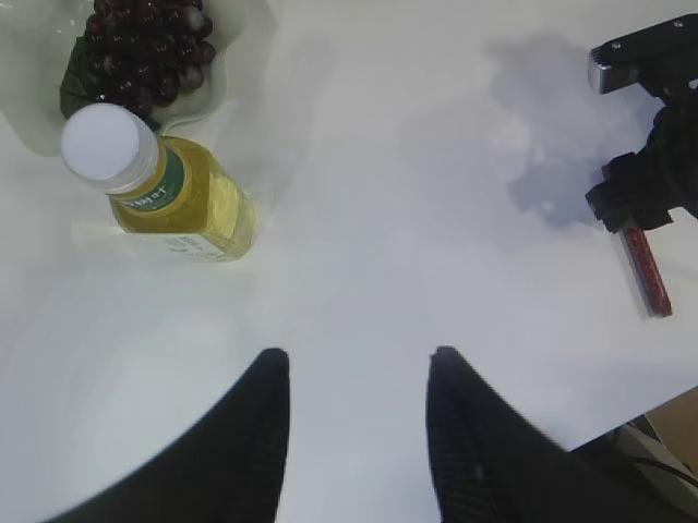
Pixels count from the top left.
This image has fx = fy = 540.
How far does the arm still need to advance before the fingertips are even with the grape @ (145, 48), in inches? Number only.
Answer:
13.0
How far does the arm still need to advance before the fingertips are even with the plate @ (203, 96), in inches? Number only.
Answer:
14.1
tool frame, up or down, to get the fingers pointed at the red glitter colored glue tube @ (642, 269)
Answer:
down
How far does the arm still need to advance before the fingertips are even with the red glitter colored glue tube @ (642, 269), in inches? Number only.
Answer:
11.7
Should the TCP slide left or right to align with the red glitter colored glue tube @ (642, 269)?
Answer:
right
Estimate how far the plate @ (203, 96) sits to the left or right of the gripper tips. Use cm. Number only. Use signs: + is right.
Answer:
-12.6
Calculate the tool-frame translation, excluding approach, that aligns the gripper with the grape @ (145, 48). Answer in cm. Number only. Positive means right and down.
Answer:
(-15.7, -6.4)
